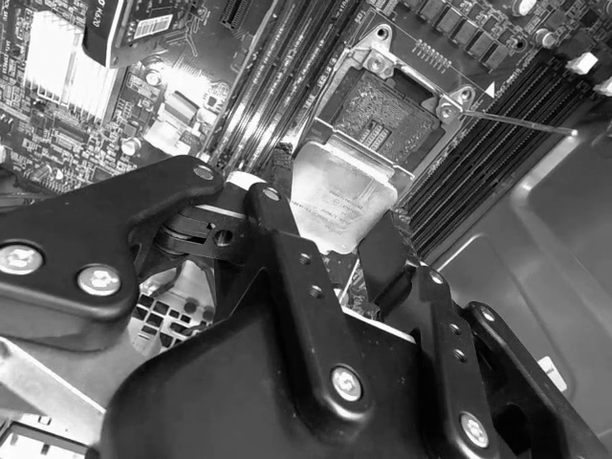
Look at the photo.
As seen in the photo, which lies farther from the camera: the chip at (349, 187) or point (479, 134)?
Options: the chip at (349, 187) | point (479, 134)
point (479, 134)
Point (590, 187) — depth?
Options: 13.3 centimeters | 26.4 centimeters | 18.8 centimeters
18.8 centimeters
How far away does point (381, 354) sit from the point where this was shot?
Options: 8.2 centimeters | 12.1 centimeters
8.2 centimeters
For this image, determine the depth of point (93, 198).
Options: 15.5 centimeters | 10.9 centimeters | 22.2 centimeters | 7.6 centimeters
7.6 centimeters
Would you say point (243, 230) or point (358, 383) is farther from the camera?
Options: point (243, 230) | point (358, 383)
point (243, 230)
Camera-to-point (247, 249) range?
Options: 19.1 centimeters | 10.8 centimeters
10.8 centimeters
